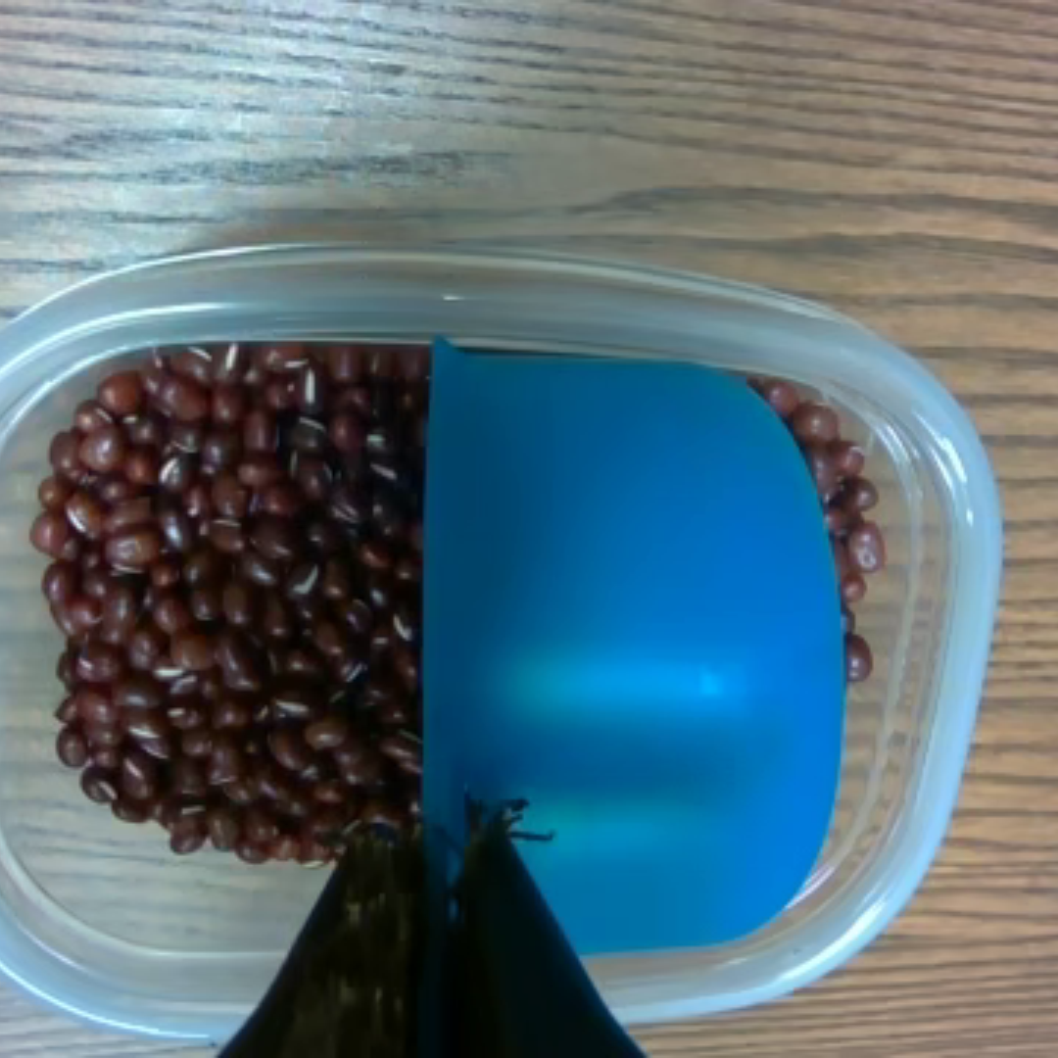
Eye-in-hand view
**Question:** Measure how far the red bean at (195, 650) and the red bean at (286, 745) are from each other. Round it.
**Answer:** About 0.02 meters.

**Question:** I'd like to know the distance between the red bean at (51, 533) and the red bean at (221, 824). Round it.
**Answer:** Estimated: 0.06 meters.

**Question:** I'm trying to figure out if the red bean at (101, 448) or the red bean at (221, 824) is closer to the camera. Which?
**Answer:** The red bean at (101, 448), I think.

